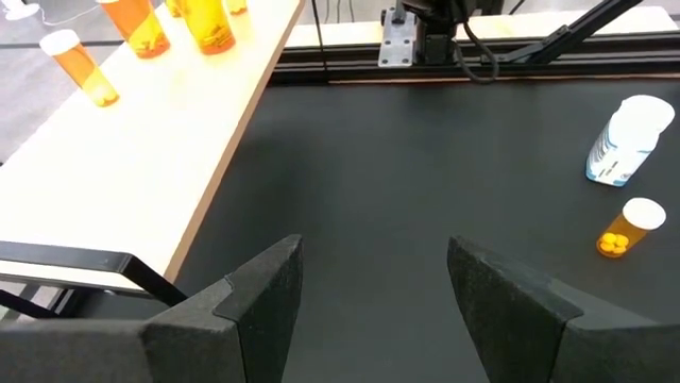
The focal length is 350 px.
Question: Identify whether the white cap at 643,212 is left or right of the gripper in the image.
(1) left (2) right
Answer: 2

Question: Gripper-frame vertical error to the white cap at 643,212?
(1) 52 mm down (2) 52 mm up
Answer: 1

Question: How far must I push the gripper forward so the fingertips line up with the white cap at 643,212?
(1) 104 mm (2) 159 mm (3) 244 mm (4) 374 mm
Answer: 2

